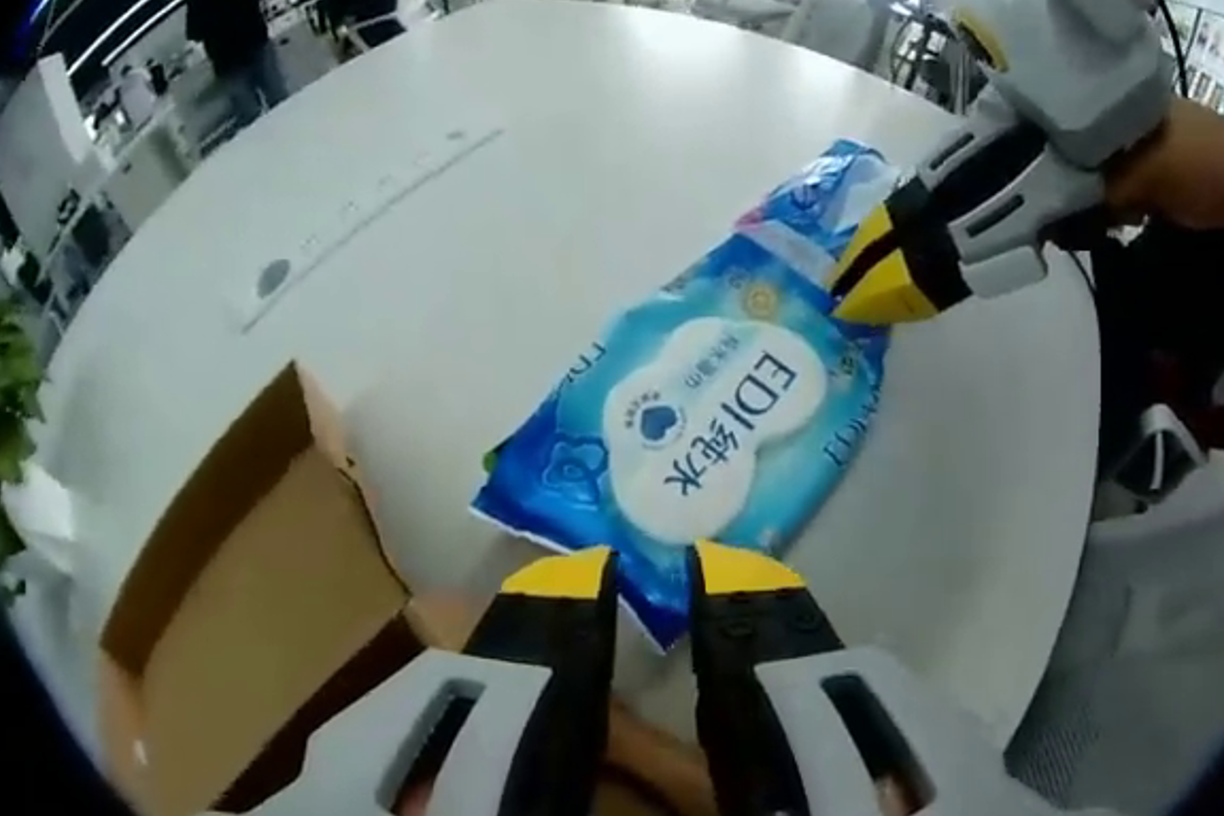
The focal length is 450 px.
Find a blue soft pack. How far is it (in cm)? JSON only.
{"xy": [710, 417], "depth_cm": 18.2}
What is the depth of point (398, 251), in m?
0.279
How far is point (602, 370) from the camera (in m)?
0.190
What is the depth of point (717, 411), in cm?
18.3
